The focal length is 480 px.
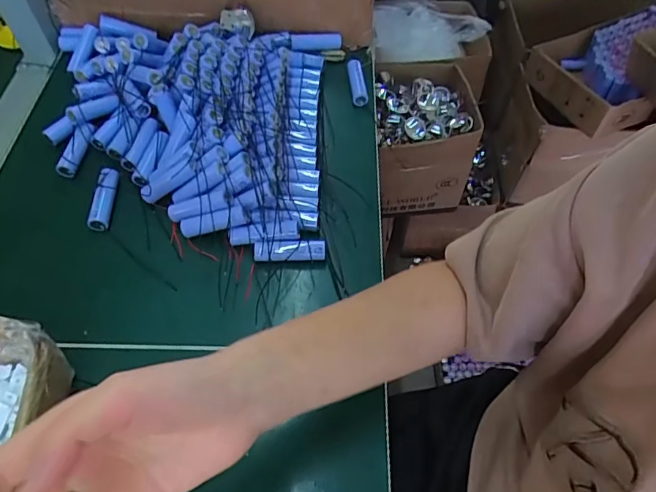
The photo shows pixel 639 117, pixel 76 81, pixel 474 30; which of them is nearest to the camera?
pixel 76 81

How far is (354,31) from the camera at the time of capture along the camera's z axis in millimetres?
614

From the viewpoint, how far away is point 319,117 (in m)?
0.535

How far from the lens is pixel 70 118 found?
1.674 feet

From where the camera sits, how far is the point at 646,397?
23.9 centimetres

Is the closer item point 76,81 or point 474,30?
point 76,81

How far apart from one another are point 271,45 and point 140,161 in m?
0.196

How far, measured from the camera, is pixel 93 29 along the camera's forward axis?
566 mm

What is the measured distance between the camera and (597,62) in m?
0.920

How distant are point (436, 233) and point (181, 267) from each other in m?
0.893

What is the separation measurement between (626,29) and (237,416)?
1085mm

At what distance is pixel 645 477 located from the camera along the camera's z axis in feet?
0.750

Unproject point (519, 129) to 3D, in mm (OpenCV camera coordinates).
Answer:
(462, -281, 1149)

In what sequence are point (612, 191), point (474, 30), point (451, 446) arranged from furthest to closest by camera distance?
1. point (474, 30)
2. point (451, 446)
3. point (612, 191)

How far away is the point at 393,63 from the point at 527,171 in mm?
344

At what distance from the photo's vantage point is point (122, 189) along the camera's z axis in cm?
49.5

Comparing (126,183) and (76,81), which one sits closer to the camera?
(126,183)

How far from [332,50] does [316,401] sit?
0.455 metres

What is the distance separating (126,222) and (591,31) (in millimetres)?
951

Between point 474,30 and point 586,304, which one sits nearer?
point 586,304

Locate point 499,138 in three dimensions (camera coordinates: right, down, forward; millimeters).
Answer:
(425, -266, 1180)

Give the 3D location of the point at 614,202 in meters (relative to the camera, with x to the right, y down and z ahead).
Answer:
(0.138, -0.021, 0.229)

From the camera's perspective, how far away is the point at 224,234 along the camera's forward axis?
0.460 meters
